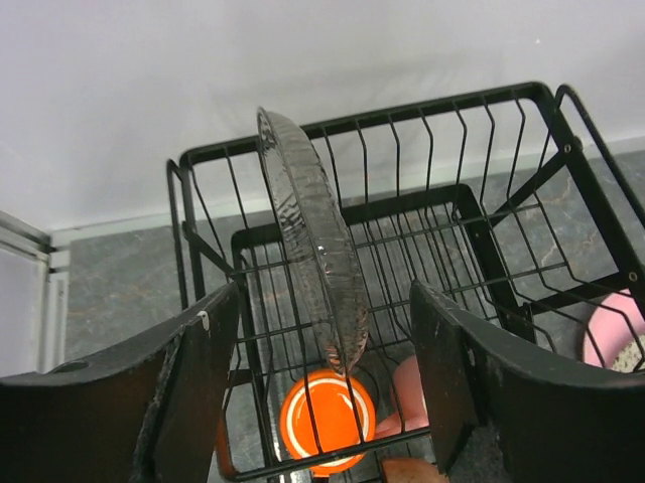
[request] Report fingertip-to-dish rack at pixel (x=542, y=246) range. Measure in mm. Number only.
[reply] 445
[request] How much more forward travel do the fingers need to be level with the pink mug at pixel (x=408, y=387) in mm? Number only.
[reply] 44
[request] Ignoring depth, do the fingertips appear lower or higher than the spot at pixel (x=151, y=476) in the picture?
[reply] higher
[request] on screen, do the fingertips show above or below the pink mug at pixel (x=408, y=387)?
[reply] above
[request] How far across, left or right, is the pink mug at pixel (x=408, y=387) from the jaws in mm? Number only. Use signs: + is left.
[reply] -74
